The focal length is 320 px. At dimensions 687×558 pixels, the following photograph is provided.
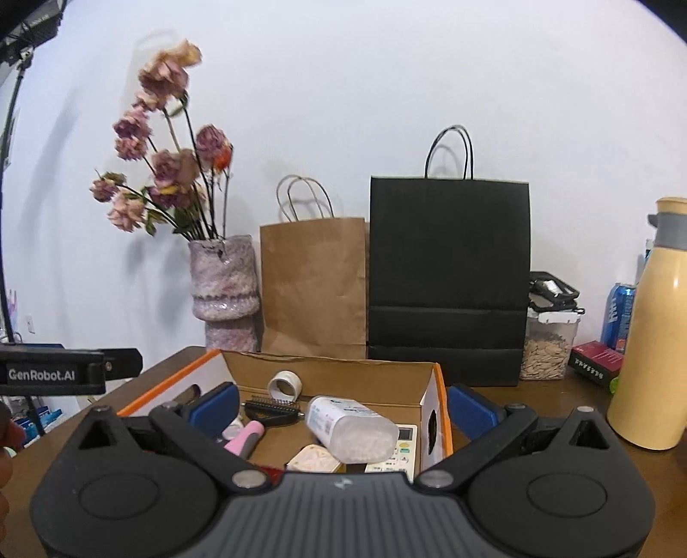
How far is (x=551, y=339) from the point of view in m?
0.447

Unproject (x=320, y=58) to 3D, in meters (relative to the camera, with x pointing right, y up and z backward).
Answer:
(-0.048, 0.515, -0.500)

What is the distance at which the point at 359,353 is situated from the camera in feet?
1.779

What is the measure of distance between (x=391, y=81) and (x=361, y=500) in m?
0.651

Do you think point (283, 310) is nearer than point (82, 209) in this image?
Yes

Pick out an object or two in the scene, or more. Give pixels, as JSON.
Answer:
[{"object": "clear cotton-swab tub", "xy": [352, 429]}]

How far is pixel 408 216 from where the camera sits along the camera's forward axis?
0.454 metres

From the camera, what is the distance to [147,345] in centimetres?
76.0

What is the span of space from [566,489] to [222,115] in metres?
0.767

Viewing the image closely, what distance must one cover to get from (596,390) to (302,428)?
0.481 metres

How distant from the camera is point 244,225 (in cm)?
62.0

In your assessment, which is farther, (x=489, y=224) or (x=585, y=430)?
(x=489, y=224)

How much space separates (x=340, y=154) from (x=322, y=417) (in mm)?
470

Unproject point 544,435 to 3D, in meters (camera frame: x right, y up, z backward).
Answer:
(0.058, -0.037, -0.075)

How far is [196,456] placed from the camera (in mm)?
61

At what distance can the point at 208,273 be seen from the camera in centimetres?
52.0

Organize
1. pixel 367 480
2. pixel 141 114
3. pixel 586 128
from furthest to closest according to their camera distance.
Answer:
pixel 586 128
pixel 141 114
pixel 367 480

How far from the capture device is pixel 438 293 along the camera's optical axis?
46.5 centimetres
